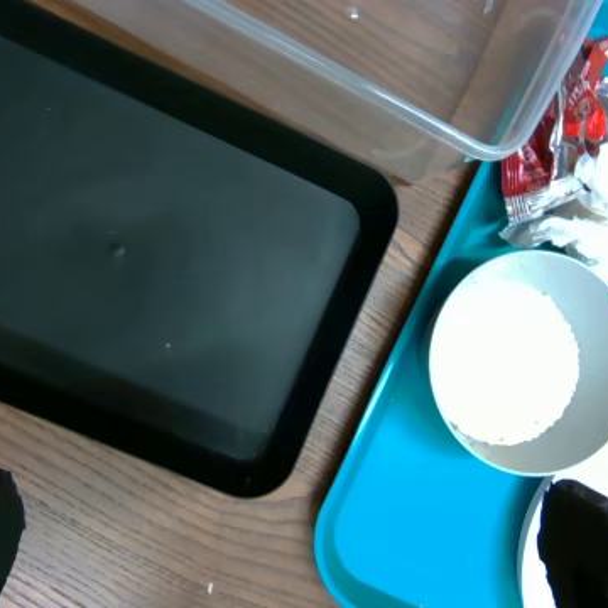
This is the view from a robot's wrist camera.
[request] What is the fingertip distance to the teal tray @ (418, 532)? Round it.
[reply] 27 centimetres
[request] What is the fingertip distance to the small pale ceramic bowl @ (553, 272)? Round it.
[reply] 27 centimetres
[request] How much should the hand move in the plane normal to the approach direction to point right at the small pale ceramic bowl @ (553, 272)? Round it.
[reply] right: 15 centimetres, then down: 5 centimetres
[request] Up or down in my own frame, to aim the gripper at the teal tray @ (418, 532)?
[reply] down
